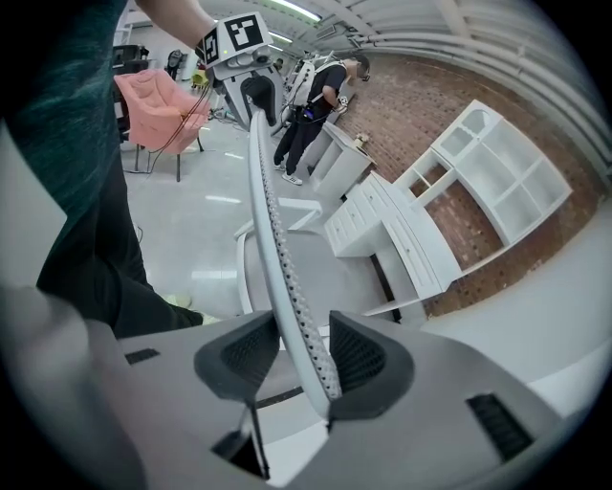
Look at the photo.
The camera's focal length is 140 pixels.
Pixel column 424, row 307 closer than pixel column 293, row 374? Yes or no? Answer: No.
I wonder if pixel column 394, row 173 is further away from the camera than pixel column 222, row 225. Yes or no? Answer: Yes.
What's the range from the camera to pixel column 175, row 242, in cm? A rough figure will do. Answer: 76 centimetres.
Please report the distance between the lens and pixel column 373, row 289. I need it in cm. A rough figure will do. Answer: 147 centimetres.
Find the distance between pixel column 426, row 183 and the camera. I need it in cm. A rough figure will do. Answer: 96 centimetres.
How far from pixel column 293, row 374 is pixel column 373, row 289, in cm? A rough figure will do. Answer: 115 centimetres.
